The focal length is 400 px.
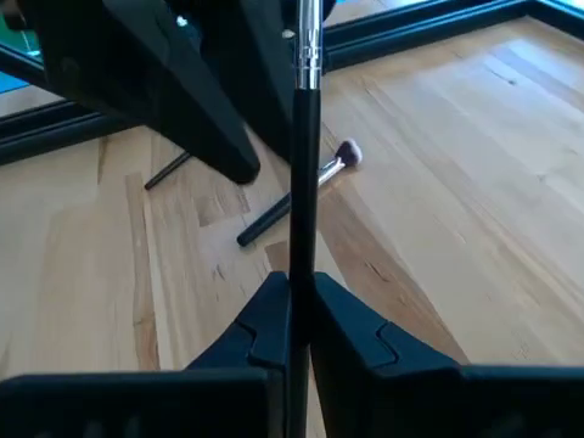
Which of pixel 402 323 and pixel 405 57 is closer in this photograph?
pixel 402 323

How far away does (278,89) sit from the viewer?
0.382 feet

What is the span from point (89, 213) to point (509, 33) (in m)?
0.504

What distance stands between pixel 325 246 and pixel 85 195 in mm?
231

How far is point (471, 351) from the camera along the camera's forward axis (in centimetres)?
23.4

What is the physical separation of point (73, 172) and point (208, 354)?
38.7 cm

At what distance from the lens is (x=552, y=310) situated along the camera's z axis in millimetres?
247

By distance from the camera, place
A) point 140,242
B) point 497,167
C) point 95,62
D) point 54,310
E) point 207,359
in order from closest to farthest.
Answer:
point 207,359
point 95,62
point 54,310
point 140,242
point 497,167

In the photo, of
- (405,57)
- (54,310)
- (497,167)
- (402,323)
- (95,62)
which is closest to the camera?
(95,62)

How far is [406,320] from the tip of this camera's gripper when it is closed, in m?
0.162

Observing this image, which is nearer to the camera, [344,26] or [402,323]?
[402,323]

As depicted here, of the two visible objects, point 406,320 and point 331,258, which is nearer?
point 406,320

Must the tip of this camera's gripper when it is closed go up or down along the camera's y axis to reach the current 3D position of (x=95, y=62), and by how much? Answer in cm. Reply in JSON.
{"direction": "up", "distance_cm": 6.6}

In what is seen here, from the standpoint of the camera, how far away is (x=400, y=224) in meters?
0.302

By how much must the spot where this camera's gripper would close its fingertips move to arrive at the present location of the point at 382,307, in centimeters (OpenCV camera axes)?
(5.4, 3.8, 14.8)

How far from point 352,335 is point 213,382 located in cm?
4.1

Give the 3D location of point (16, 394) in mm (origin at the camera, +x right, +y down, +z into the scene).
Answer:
(-24, 16, 33)

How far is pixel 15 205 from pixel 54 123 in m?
0.111

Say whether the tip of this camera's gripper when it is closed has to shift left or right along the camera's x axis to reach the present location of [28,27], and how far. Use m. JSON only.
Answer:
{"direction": "left", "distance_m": 0.081}

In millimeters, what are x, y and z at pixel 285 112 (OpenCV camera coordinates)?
(-2, -31, 116)

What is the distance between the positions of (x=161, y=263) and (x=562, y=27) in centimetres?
50.8

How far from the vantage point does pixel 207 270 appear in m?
0.288

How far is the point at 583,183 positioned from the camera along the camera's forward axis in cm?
31.2

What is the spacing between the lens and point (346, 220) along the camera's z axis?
308 millimetres

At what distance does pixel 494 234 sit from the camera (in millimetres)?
288

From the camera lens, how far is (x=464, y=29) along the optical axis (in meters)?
0.488

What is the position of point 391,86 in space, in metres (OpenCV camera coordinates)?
(0.105, -0.140, 0.428)
